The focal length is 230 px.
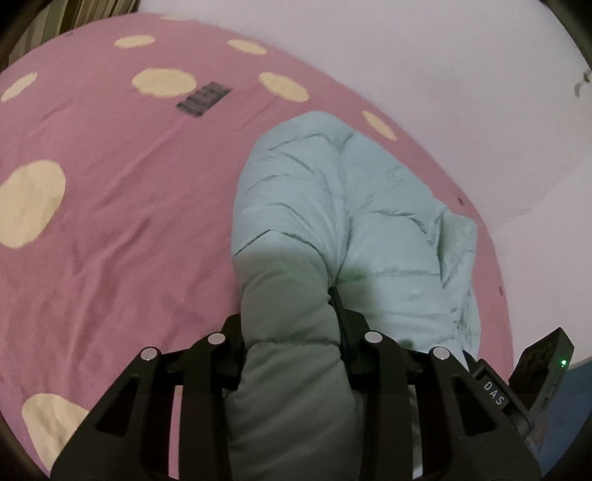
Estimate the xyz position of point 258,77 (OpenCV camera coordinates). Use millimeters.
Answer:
(-72, -315, 355)

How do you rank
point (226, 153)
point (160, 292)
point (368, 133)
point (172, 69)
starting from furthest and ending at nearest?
point (368, 133), point (172, 69), point (226, 153), point (160, 292)

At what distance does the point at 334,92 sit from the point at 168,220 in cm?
51.0

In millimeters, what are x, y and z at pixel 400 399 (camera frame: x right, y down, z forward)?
(29, 45, 48)

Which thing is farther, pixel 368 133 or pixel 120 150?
pixel 368 133

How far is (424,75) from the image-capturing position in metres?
0.466

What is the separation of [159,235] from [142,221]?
0.020m

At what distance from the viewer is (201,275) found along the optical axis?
162 mm

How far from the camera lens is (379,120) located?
20.98 inches

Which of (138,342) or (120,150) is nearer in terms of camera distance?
(138,342)

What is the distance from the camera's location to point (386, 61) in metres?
0.478

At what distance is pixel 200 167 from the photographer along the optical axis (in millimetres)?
208

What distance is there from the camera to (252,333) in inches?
3.22

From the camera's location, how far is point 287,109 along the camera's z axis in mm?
336

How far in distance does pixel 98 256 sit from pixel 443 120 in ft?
2.801

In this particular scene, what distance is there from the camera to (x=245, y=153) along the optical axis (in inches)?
9.67

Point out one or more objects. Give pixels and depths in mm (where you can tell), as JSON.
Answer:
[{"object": "wall", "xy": [426, 56]}, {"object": "pale green puffer jacket", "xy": [333, 207]}, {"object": "pink sheet", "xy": [130, 207], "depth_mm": 153}]
